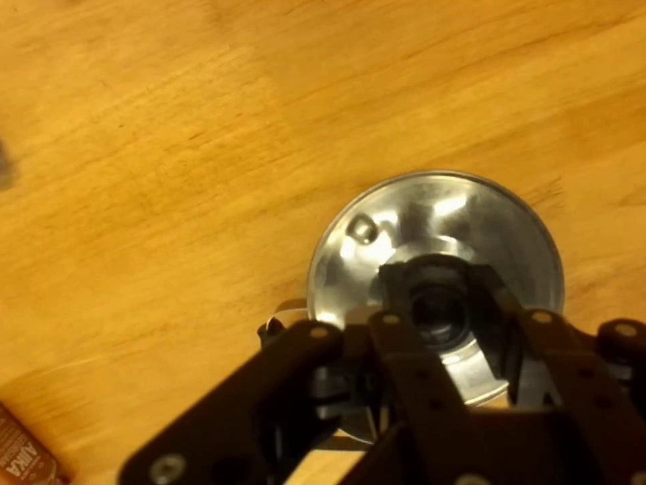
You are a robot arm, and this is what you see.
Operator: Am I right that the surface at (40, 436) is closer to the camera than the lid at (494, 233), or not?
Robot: No
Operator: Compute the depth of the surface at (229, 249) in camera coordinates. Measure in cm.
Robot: Roughly 35.4cm
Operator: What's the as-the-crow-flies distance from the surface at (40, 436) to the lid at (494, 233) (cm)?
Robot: Roughly 41.5cm
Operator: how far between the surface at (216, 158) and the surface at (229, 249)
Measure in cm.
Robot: Roughly 6.4cm
